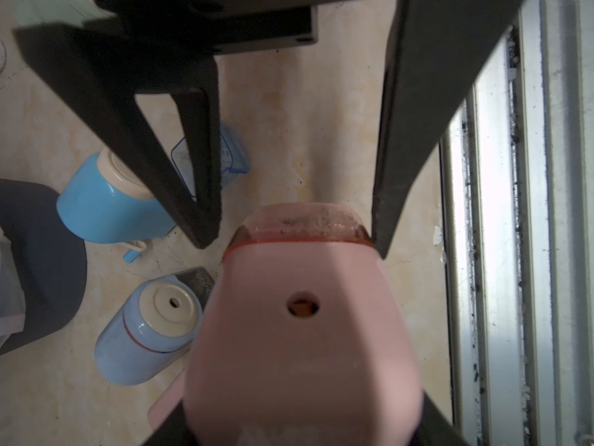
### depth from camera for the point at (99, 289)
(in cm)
32.2 cm

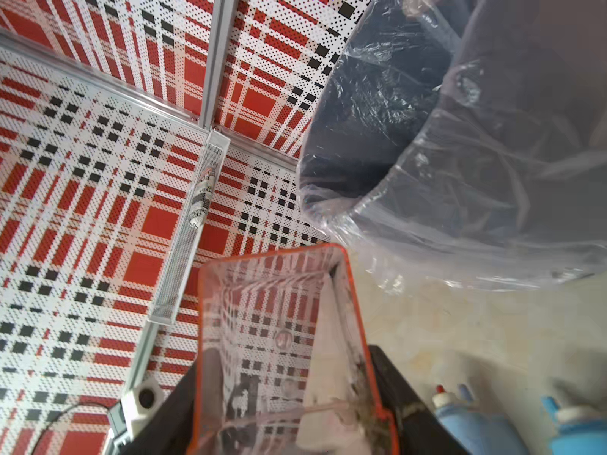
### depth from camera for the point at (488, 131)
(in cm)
14.4 cm

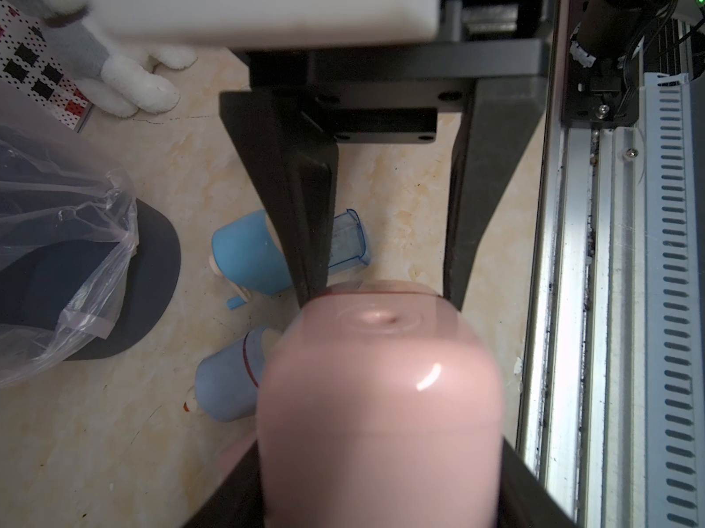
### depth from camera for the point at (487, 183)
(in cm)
8.7 cm

